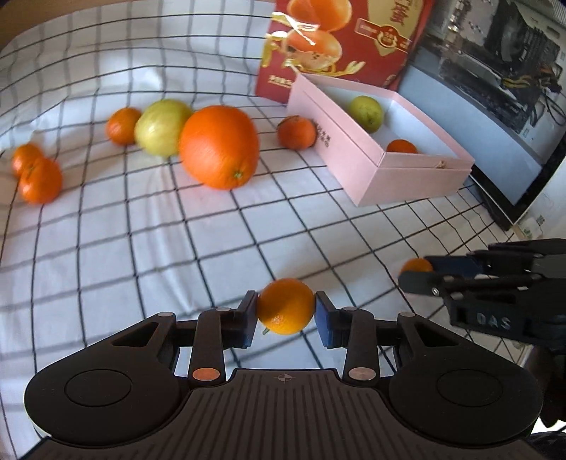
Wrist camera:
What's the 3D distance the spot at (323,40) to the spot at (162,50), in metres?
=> 0.229 metres
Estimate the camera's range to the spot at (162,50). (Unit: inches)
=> 10.7 inches
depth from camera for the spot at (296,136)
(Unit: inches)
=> 11.1 inches
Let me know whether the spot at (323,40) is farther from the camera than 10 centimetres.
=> yes
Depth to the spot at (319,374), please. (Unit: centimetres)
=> 6.0 centimetres
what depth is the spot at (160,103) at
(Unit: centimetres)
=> 21.2 centimetres
